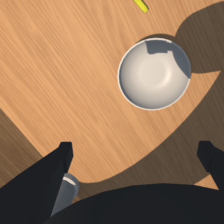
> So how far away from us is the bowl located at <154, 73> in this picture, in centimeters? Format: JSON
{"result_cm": 40.0}
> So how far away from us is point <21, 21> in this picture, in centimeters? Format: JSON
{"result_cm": 38.1}
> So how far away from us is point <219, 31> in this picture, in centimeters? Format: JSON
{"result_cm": 36.3}
